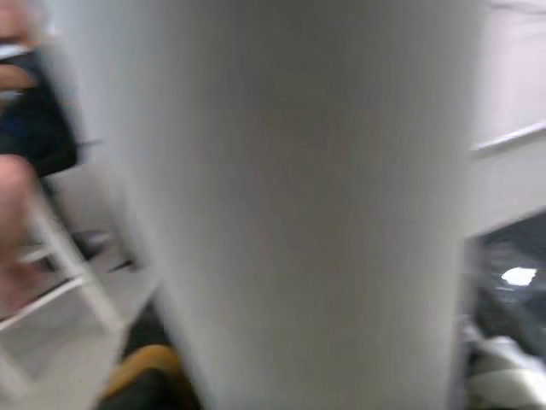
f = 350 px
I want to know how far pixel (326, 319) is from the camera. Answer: Around 0.054 m
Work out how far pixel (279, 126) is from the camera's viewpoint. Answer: Around 0.050 m
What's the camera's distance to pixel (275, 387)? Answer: Around 0.062 m
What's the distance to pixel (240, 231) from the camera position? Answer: Around 0.057 m
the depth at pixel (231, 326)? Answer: Around 0.058 m
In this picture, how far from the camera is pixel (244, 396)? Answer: Around 0.064 m
